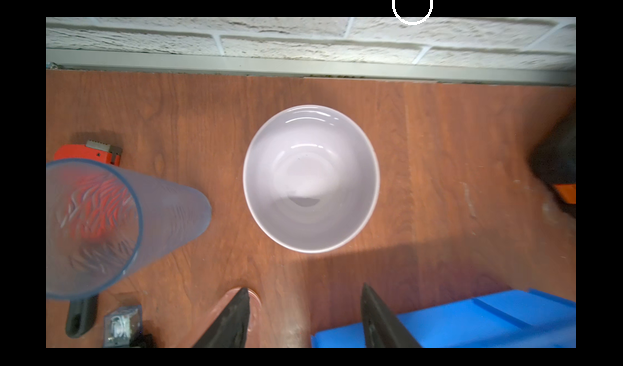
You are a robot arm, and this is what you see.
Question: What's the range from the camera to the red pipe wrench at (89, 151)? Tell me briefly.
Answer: 22.8 cm, roughly.

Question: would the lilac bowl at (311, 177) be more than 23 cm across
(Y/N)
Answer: N

